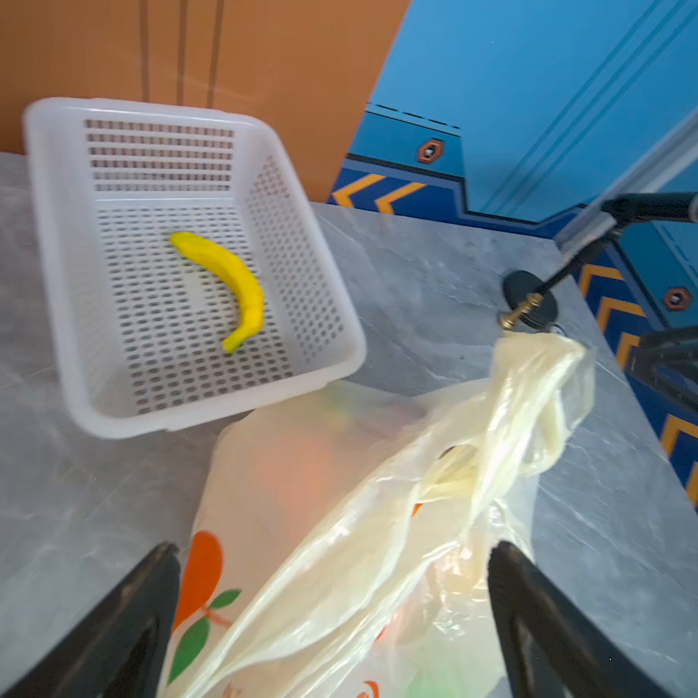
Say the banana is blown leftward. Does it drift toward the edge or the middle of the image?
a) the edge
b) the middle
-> a
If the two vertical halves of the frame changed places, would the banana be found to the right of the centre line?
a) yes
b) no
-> a
